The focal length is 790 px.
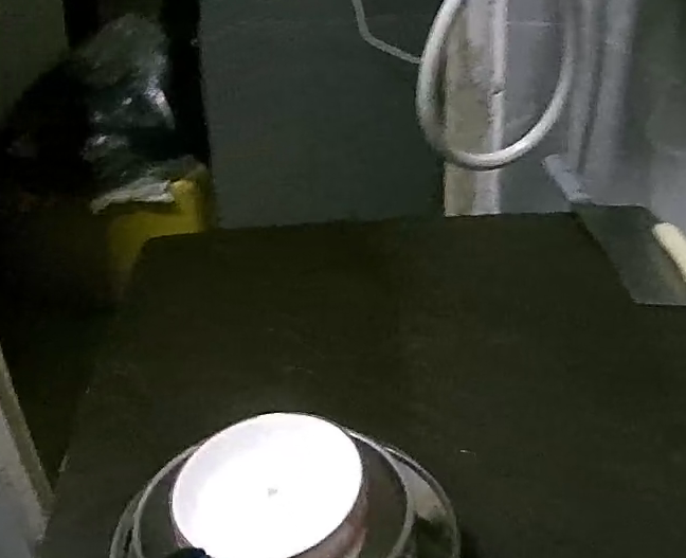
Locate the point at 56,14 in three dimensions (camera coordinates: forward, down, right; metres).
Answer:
(1.996, -0.740, -0.811)

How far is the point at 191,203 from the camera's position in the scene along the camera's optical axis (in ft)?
6.175

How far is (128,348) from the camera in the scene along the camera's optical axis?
0.572 m

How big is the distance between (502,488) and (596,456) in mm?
63

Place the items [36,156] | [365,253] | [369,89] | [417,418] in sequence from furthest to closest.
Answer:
[36,156], [369,89], [365,253], [417,418]

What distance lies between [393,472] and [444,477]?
0.092 metres

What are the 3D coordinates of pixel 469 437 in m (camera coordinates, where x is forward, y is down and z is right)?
(0.460, 0.095, 0.075)

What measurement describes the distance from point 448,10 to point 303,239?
279 millimetres

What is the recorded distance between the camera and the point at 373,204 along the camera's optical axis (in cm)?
141.3

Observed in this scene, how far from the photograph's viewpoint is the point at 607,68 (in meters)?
0.813

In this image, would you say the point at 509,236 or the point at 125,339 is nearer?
the point at 125,339

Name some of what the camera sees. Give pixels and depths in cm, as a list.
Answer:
- white bowl [268, 492]: 33.1 cm
- black table [566, 395]: 48.9 cm
- steel bowl [385, 533]: 32.3 cm

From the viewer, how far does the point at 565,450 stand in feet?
1.450

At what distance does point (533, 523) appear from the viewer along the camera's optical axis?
0.394 m

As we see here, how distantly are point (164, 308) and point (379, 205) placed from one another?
0.834 metres

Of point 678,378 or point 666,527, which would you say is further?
point 678,378

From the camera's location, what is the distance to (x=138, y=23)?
1.950 m

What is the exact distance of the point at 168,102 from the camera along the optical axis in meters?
1.887
